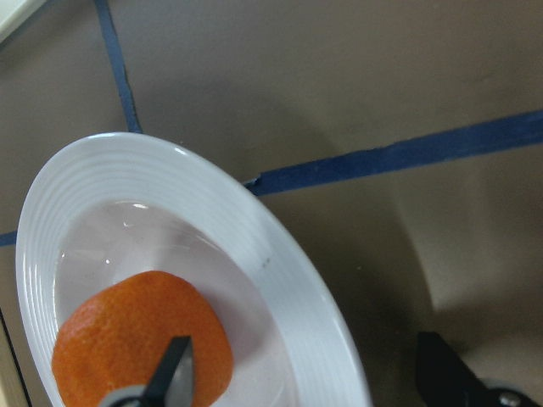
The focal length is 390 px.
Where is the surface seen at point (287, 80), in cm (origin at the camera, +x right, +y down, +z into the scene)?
(0.4, -4.7, 15.4)

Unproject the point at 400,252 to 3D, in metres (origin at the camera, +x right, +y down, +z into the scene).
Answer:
(0.046, 0.019, 0.145)

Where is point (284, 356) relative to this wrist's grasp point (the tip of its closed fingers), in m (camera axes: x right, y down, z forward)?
(-0.007, 0.004, 0.003)

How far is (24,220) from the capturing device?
0.22 meters

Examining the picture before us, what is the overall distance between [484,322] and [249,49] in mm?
135

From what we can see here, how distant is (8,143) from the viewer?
0.28 metres

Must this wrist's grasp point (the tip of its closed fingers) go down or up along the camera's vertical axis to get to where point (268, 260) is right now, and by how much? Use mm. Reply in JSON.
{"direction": "up", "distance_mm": 39}

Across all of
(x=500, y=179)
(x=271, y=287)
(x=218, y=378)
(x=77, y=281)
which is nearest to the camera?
(x=500, y=179)

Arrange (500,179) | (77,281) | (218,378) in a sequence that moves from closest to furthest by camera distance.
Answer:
(500,179), (218,378), (77,281)

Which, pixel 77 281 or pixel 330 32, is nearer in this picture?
pixel 330 32

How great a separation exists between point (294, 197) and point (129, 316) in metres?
0.08

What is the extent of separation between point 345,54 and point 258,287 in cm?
9.1

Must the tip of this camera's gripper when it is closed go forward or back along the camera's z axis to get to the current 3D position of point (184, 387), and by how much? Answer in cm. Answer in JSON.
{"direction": "back", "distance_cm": 2.7}

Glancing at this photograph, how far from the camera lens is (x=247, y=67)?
0.532 feet

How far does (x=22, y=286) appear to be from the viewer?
0.23 m

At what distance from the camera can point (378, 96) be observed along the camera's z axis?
13.7cm

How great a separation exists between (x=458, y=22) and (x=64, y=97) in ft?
0.69

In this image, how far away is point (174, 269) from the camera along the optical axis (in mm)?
194

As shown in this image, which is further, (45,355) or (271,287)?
(45,355)

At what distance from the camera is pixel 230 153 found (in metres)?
0.18

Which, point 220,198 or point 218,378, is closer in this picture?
point 220,198

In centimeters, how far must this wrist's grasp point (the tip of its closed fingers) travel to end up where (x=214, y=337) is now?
4.0

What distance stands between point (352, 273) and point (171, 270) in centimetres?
9.2

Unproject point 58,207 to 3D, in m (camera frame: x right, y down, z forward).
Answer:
(-0.113, 0.003, 0.203)

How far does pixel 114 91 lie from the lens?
0.680ft

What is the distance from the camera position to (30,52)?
9.43 inches

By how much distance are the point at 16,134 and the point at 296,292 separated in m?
0.24
